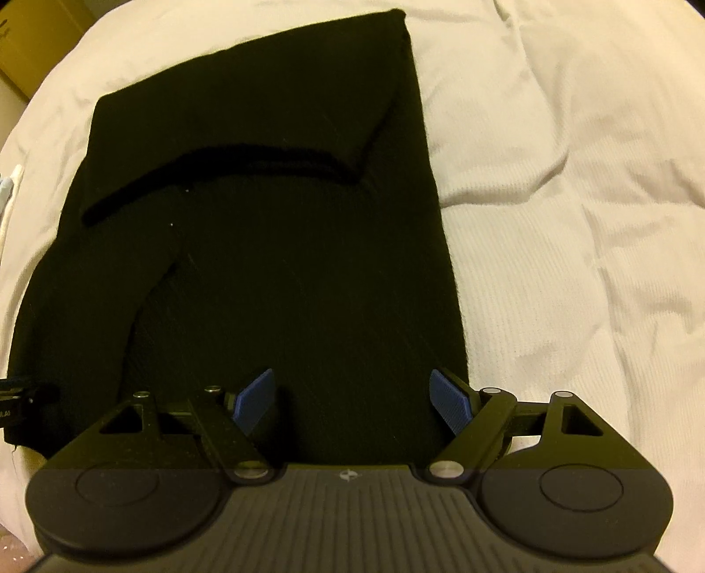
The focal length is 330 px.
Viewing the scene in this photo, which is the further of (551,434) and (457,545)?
(551,434)

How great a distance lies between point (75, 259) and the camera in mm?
233

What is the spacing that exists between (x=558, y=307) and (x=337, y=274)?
0.143m

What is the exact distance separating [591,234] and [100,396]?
1.266 ft

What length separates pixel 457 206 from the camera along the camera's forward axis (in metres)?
0.206

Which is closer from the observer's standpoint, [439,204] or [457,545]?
[457,545]

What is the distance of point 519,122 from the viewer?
8.41 inches

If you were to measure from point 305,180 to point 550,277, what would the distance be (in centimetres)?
18.2

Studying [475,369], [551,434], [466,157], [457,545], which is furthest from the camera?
[466,157]

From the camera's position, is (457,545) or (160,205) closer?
(457,545)

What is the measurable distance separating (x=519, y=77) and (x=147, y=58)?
525 millimetres

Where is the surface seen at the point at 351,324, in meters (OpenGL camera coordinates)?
(-0.001, -0.014, -0.191)

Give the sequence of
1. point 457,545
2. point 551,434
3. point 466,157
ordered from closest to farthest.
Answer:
1. point 457,545
2. point 551,434
3. point 466,157

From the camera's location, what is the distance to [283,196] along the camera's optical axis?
0.734ft

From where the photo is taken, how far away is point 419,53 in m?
0.252

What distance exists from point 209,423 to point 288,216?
0.170m

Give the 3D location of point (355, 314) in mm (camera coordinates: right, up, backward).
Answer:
(1, -9, -193)

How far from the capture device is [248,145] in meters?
0.235

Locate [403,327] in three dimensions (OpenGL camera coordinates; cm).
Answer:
(2.9, -1.6, -18.7)

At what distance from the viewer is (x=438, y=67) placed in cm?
24.3

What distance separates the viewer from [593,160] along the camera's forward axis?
0.609ft

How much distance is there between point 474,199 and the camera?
20.5 cm

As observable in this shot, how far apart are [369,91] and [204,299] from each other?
0.215 meters
